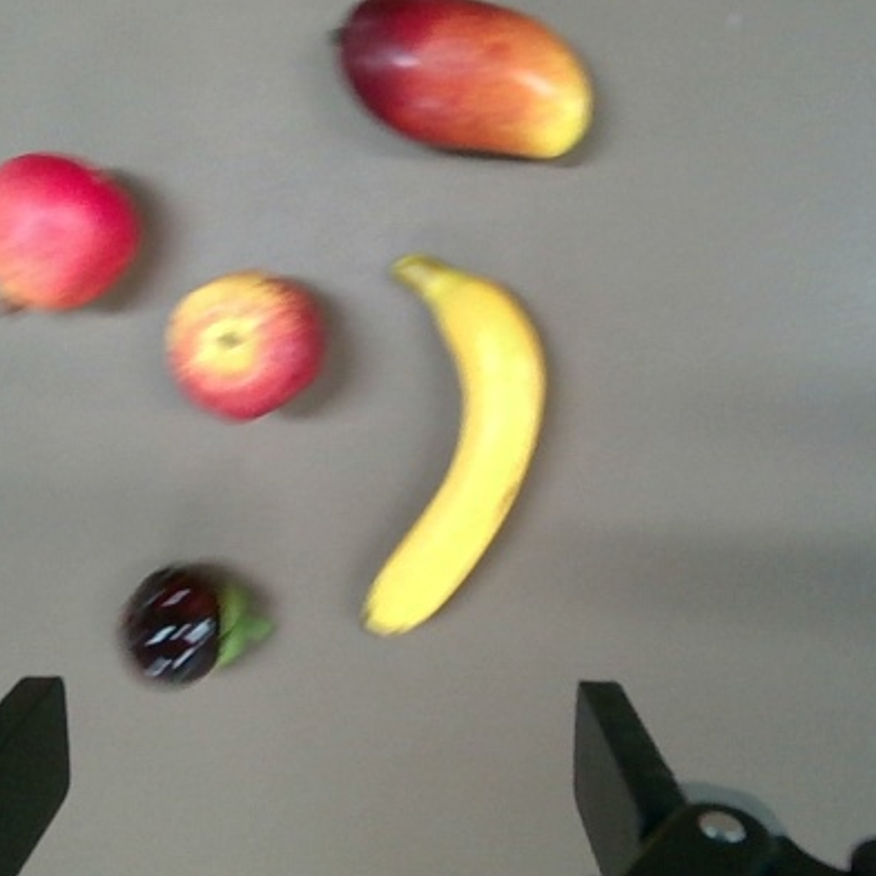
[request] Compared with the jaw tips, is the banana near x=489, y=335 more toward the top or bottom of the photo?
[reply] The banana near x=489, y=335 is nearer the top of the photo than the jaw tips.
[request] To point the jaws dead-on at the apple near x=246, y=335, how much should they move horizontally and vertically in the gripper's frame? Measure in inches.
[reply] You'd move 2.0 inches left and 2.8 inches up.
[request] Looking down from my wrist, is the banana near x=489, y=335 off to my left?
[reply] No
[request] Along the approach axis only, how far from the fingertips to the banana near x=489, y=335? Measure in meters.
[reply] Around 0.254 meters forward.
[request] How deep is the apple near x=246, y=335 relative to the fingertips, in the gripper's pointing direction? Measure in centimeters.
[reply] Roughly 24.6 centimeters.
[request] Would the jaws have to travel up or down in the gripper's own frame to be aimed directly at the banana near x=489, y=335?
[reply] It's up.
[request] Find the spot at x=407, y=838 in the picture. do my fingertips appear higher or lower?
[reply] The fingertips are higher in the picture.
